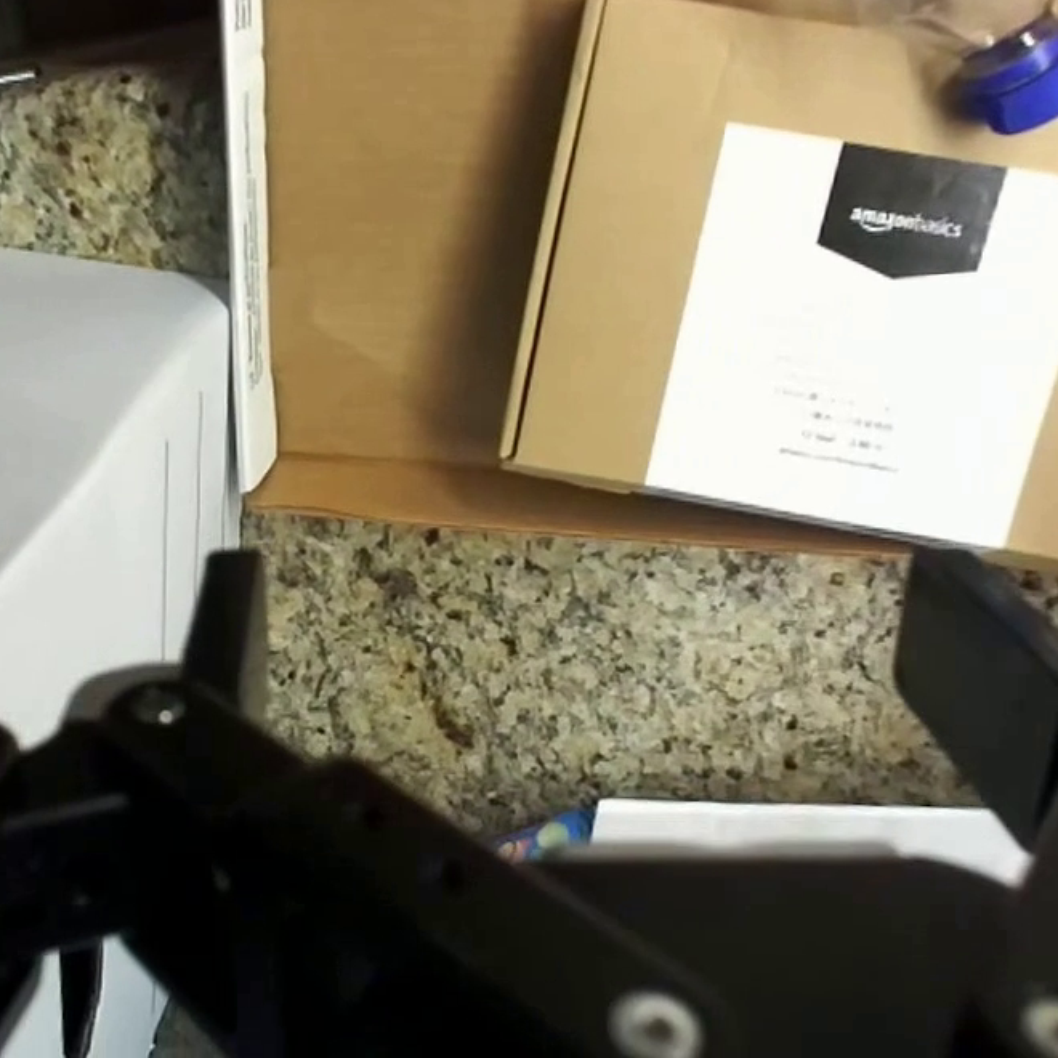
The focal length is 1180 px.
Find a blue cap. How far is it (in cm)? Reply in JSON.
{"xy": [1025, 82], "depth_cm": 35.8}
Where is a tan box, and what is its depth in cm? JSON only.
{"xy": [882, 318], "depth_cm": 39.9}
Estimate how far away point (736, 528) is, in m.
0.451
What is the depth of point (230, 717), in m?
0.114
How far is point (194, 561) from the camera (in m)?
0.418
